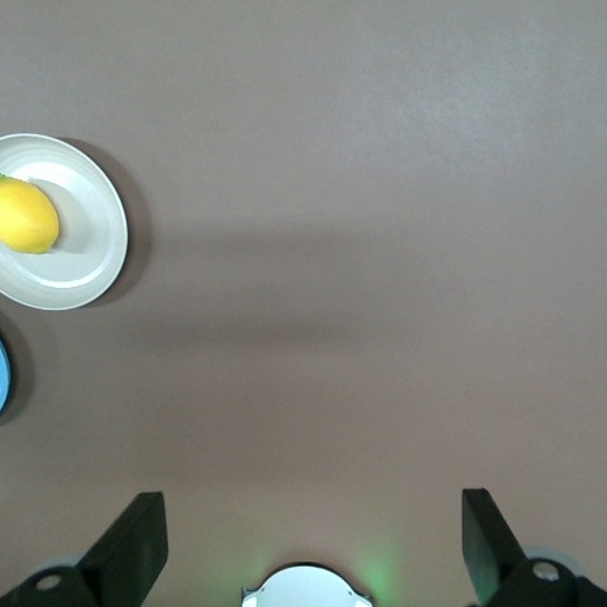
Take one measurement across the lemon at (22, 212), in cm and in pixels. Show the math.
Physical size ≈ 6.9 cm
Edge pixels: (2, 243), (38, 189)
Apparent size = √((38 - 2)² + (243 - 189)²) = 65 px
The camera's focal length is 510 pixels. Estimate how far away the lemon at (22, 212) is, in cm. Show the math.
Distance = focal length × physical size / apparent size = 510 × 6.9 / 65 = 54.1 cm
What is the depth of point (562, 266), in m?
0.574
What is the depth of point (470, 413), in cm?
63.1
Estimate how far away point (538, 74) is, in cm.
51.9
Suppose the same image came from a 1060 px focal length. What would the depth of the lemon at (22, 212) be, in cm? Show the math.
Distance = focal length × physical size / apparent size = 1060 × 6.9 / 65 = 112.5 cm
